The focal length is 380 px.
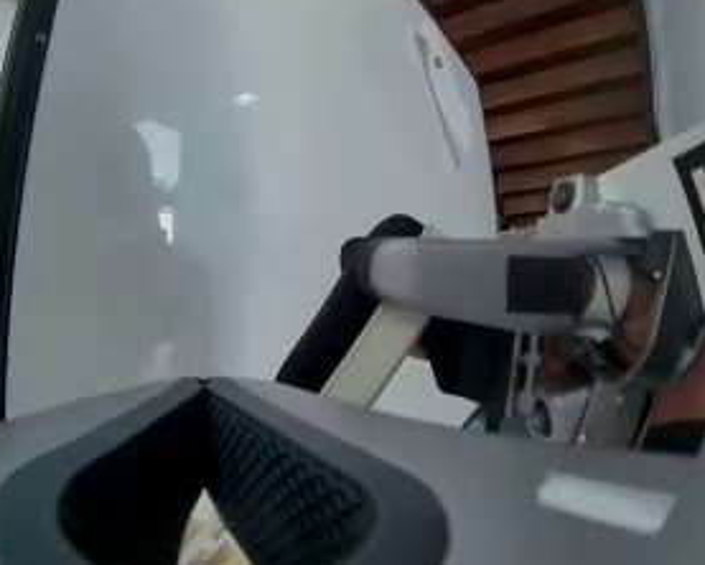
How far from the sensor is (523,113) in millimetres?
2592

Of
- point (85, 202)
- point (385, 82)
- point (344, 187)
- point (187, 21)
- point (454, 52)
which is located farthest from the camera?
point (454, 52)

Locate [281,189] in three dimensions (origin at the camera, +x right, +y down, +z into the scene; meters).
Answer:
(-0.054, -0.074, 0.303)

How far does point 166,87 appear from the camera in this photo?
197 millimetres

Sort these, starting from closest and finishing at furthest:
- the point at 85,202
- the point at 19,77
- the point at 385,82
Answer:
the point at 19,77 → the point at 85,202 → the point at 385,82

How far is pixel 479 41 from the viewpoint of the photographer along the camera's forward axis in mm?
2162

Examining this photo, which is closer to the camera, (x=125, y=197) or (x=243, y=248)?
(x=125, y=197)

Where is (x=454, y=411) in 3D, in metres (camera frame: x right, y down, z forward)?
(0.196, 0.240, 0.782)

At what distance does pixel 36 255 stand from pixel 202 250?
108mm

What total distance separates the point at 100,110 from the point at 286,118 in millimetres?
176

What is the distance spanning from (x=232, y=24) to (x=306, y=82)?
0.330 ft

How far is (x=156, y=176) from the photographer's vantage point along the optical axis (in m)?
0.197

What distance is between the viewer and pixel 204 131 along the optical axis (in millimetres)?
228

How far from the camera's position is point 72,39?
0.445 ft

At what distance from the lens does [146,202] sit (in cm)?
19.2

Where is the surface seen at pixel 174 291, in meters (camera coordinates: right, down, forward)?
(-0.103, 0.009, 0.215)

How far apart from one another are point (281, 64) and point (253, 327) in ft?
0.736

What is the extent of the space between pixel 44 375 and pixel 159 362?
69 millimetres

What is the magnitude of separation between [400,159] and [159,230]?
1.299 ft

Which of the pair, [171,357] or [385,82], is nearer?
[171,357]

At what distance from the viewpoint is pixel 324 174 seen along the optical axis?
36.0 centimetres

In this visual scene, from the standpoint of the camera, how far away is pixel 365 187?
17.06 inches

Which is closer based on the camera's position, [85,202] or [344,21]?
[85,202]
